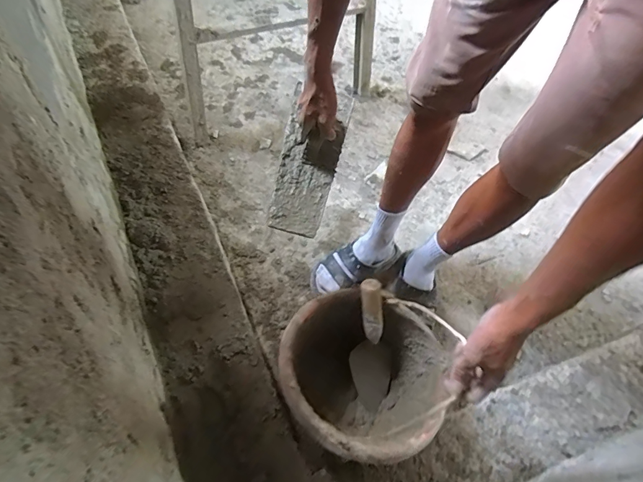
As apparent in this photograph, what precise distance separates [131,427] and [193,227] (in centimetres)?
51.6

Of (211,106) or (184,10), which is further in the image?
(211,106)

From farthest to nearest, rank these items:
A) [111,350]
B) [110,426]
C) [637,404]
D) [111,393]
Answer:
[637,404], [111,350], [111,393], [110,426]

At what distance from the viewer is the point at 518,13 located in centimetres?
53.5

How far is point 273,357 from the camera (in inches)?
34.15

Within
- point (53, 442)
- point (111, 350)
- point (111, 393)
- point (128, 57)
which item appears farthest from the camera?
point (128, 57)

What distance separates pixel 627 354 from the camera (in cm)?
87.8

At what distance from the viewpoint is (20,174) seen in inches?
14.96

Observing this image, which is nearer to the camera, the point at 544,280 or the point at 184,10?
the point at 544,280

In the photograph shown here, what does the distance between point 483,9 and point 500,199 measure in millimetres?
284

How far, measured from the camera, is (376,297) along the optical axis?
71.9cm

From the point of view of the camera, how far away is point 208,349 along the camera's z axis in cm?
76.3

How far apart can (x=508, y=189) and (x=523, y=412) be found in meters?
0.455

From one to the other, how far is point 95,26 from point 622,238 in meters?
1.478

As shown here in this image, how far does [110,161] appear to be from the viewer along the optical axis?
0.944 metres

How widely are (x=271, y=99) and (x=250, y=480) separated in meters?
1.079

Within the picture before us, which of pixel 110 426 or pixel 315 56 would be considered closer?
pixel 110 426

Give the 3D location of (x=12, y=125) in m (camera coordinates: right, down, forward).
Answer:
(-0.342, -0.128, 0.406)

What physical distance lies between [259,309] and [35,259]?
23.57 inches

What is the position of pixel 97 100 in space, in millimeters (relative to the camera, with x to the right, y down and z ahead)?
(-643, -403, 1062)

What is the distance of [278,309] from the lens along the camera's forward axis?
92.7 cm

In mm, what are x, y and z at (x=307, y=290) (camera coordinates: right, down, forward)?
(-36, 121, 955)

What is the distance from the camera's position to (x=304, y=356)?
3.066 ft
